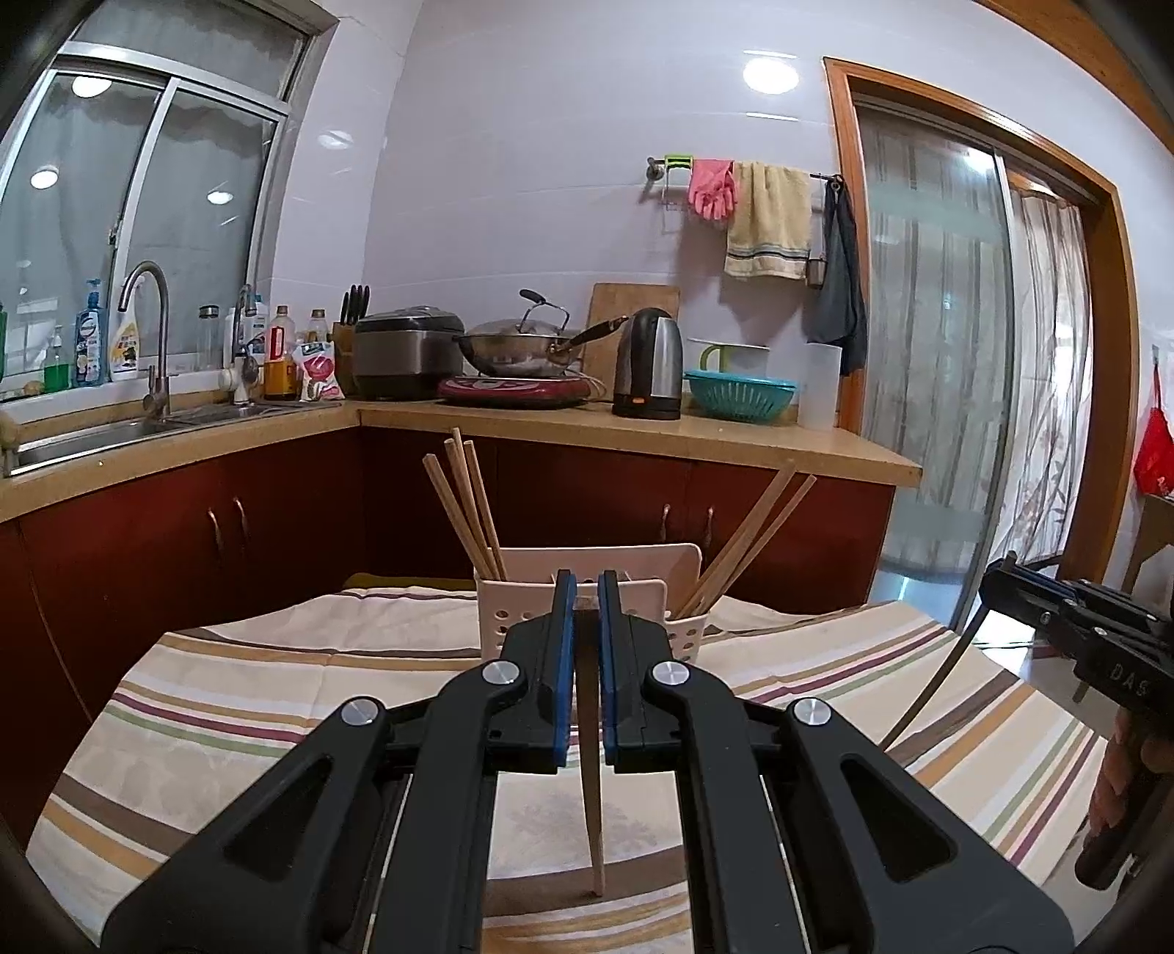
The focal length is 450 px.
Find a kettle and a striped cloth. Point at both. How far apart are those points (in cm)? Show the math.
Kettle: pixel (650, 359), depth ≈ 87.3 cm
Striped cloth: pixel (234, 671), depth ≈ 31.9 cm
Offset in the image plane ≈ 64.2 cm
Depth offset = 87.3 - 31.9 = 55.4 cm
Straight-line distance = √(offset in the image plane² + depth offset²) = √(64.2² + 55.4²) = 84.8 cm
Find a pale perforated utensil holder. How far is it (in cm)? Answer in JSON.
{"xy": [527, 601], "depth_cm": 30.3}
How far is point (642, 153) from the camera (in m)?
1.135
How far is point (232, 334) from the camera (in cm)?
94.7
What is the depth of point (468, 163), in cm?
128.7
